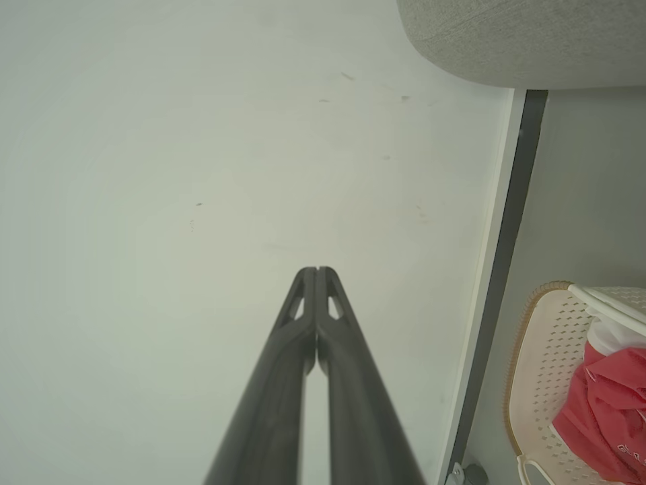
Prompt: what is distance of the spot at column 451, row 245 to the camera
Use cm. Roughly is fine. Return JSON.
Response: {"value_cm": 61}

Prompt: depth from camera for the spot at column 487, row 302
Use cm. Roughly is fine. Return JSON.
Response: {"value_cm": 65}

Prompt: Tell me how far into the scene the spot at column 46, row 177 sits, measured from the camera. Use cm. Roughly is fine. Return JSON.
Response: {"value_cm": 52}

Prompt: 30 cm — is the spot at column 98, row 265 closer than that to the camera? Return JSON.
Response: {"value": false}

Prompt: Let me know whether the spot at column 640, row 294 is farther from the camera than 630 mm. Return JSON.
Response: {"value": false}

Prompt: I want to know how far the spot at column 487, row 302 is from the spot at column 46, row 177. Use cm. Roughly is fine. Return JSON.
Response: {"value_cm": 80}

